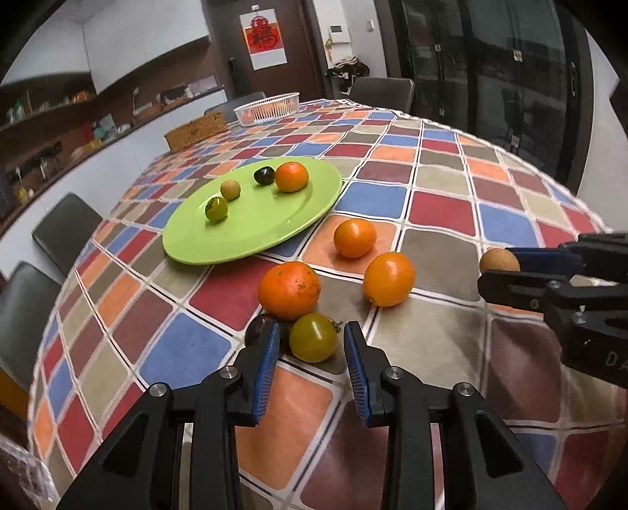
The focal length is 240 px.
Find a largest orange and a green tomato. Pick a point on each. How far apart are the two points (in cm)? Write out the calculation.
Largest orange: at (289, 293), depth ~ 14.0 cm
Green tomato: at (216, 209), depth ~ 25.2 cm
Gap across the image ~ 12.3 cm
Depth gap = 25.2 - 14.0 = 11.2 cm
Distance = sqrt(gap across the image**2 + depth gap**2) = sqrt(12.3**2 + 11.2**2) = 16.6 cm
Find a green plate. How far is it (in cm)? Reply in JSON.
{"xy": [265, 216], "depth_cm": 25.3}
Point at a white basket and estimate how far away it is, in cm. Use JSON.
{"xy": [271, 108], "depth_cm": 71.2}
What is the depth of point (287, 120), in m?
0.677
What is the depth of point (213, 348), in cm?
15.5
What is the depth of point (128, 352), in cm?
16.0
